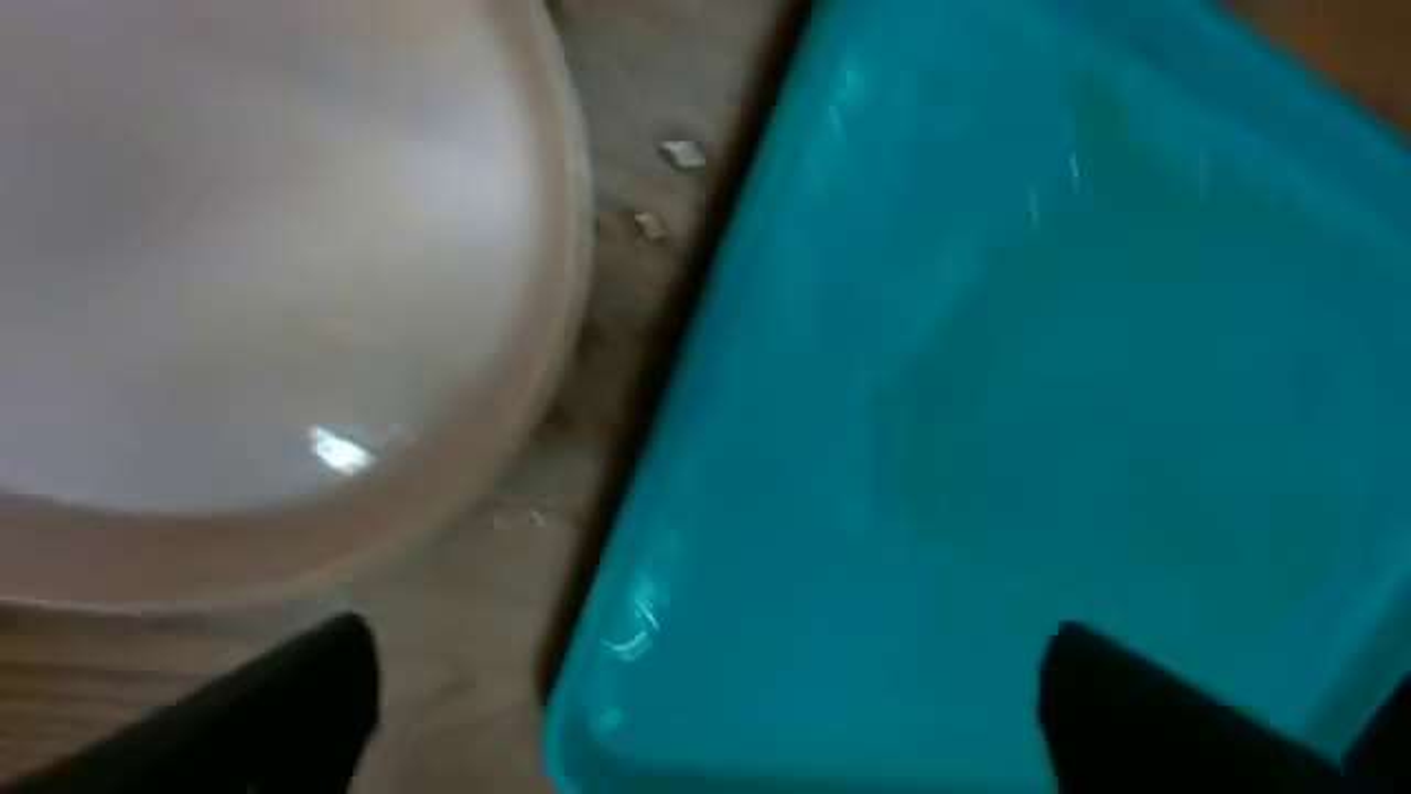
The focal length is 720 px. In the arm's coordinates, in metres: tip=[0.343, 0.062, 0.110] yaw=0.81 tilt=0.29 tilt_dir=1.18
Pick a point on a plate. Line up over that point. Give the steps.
Plate: at (241, 241)
Going straight down, the gripper lands at: (592, 378)
Offset right in the picture ~ -0.079 m
Offset up in the picture ~ 0.041 m
Picture right, in the arm's axes = (cos(yaw), sin(yaw)) = (cos(0.81), sin(0.81)) = (0.689, 0.724)
Picture up, in the arm's axes = (-sin(yaw), cos(yaw)) = (-0.724, 0.689)
Move = offset right * picture right + offset up * picture up = -0.079 * (0.689, 0.724) + 0.041 * (-0.724, 0.689) = (-0.084, -0.029) m
New position = tip + move = (0.343, 0.062) + (-0.084, -0.029) = (0.259, 0.033) m
Length of the move = sqrt((-0.084)**2 + (-0.029)**2) = 0.089 m
Lined up already (within 0.02 m)? 0.089 >= 0.02, so no
